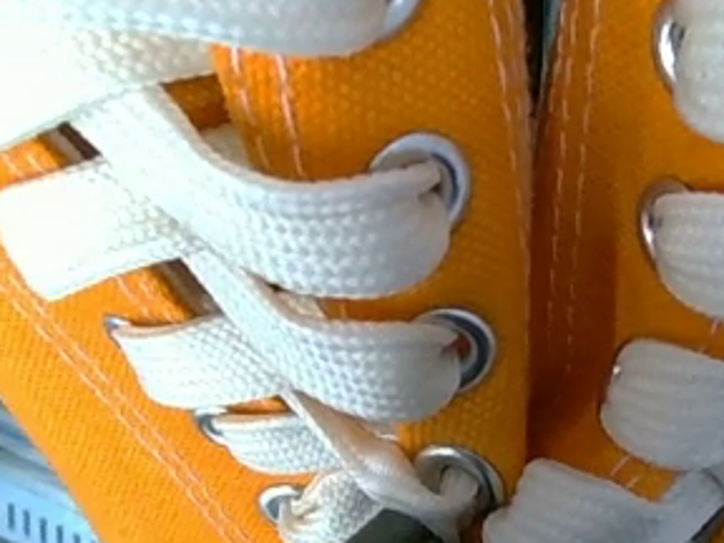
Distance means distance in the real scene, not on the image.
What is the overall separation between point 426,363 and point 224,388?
0.03 m

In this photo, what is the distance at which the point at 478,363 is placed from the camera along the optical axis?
0.308 ft

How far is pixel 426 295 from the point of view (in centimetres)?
9.1

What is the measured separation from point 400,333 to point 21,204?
0.04 m

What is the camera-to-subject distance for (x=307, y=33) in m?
0.08

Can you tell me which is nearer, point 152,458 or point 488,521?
point 488,521

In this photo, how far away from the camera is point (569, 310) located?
0.323 ft

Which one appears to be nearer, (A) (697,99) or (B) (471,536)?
(A) (697,99)

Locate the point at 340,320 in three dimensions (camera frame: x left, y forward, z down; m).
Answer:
(0.002, 0.092, 0.005)

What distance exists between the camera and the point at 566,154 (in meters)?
0.09

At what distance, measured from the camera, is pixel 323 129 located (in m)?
0.09

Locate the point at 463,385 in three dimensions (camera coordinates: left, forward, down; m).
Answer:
(-0.010, 0.094, 0.011)

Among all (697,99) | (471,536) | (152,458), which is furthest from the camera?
(152,458)

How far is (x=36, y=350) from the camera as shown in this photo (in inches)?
4.97

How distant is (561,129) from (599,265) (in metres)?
0.01

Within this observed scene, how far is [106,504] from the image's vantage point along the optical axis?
143mm

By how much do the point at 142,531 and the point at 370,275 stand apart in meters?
0.07

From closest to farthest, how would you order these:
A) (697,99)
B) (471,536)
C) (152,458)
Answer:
(697,99)
(471,536)
(152,458)

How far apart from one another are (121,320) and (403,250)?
43 mm

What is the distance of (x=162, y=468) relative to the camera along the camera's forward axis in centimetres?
13.2

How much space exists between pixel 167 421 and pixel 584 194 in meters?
0.06

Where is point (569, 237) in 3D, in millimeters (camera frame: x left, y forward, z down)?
(-21, 96, -3)

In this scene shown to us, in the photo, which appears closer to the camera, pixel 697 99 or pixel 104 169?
pixel 697 99
